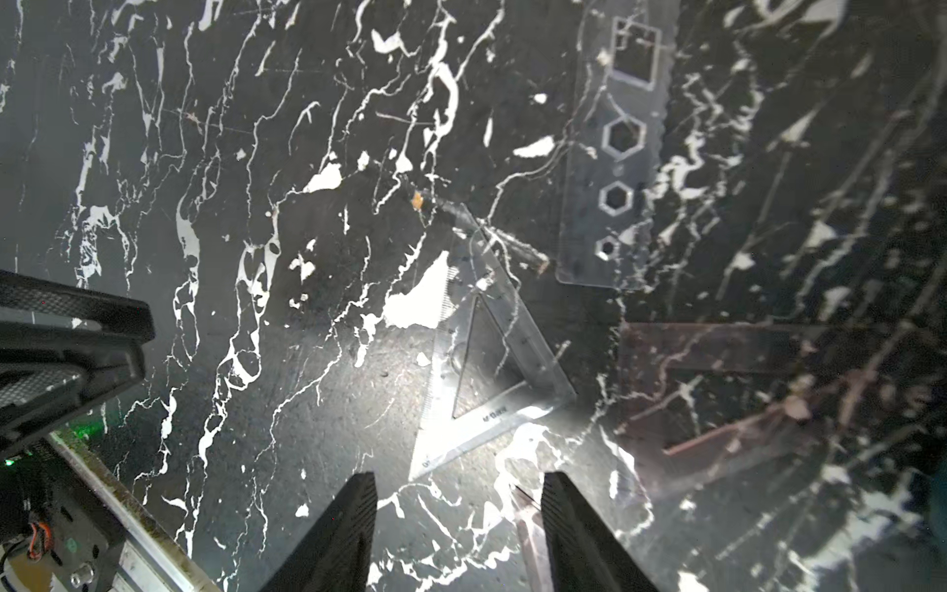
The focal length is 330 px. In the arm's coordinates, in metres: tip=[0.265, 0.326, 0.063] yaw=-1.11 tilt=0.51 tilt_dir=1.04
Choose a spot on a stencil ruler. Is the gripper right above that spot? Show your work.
Stencil ruler: pixel (497, 385)
Going straight down, the gripper lands at: (497, 419)
Gap right in the picture ≈ 0.000 m
Gap up in the picture ≈ 0.015 m
Picture right, in the arm's axes = (cos(yaw), sin(yaw)) = (cos(-1.11), sin(-1.11)) = (0.445, -0.896)
Picture up, in the arm's axes = (-sin(yaw), cos(yaw)) = (0.896, 0.445)
Move = gap right × picture right + gap up × picture up = 0.000 × (0.445, -0.896) + 0.015 × (0.896, 0.445) = (0.013, 0.007) m
Goal = tip + move = (0.265, 0.326) + (0.013, 0.007) = (0.278, 0.333) m
Distance to move = √(0.013² + 0.007²) = 0.015 m
Lined up (within 0.02 m)? 0.015 < 0.02, so yes
